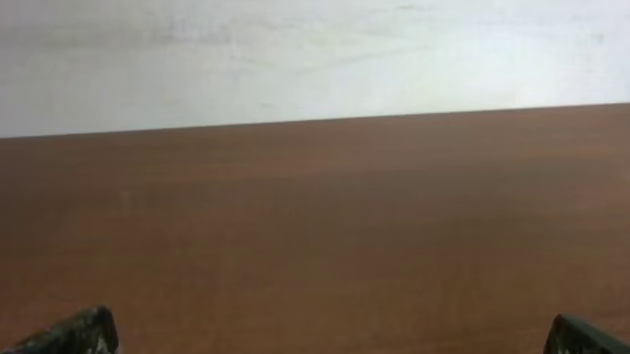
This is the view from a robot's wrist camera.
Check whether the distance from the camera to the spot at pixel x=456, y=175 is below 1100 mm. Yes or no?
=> yes
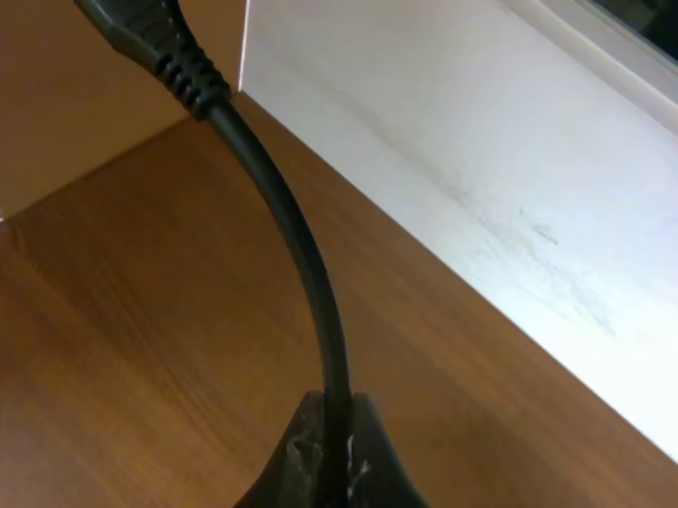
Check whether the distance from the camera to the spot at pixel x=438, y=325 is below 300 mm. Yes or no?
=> no
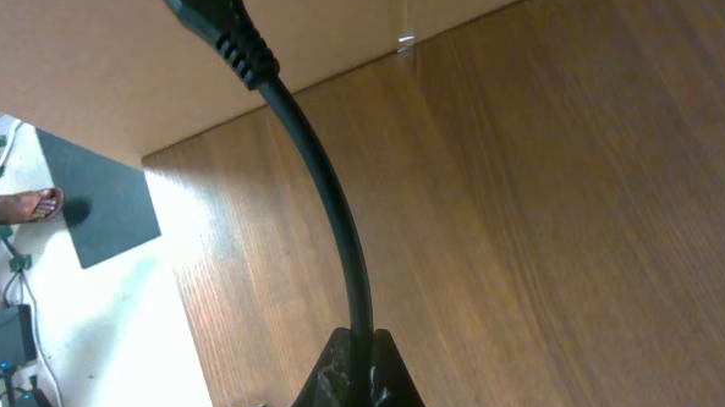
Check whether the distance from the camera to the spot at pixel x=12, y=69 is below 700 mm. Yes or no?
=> yes
